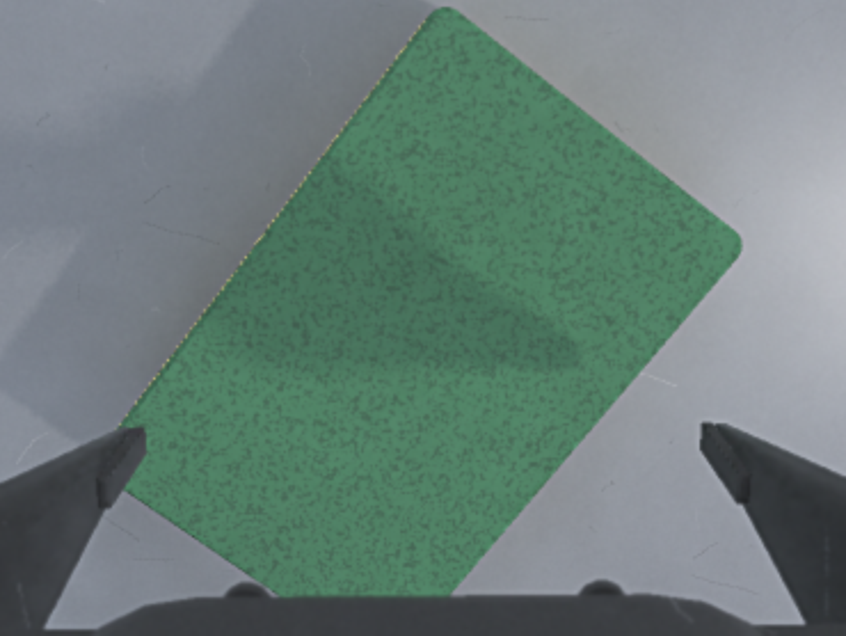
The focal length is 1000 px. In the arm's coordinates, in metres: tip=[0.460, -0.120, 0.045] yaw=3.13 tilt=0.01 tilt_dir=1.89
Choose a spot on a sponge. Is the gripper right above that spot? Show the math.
Sponge: pixel (421, 330)
Spot straight below the gripper: (422, 384)
Error right in the image ≈ 0.000 m
Error up in the image ≈ 0.011 m
Image right, in the arm's axes = (cos(yaw), sin(yaw)) = (cos(3.13), sin(3.13)) = (-1.000, 0.012)
Image up, in the arm's axes = (-sin(yaw), cos(yaw)) = (-0.012, -1.000)
Move = error right × image right + error up × image up = 0.000 × (-1.000, 0.012) + 0.011 × (-0.012, -1.000) = (0.000, -0.011) m
New position = tip + move = (0.460, -0.120) + (0.000, -0.011) = (0.460, -0.131) m
Distance to move = √(0.000² + (-0.011)²) = 0.011 m
Lined up (within 0.02 m)? 0.011 < 0.02, so yes
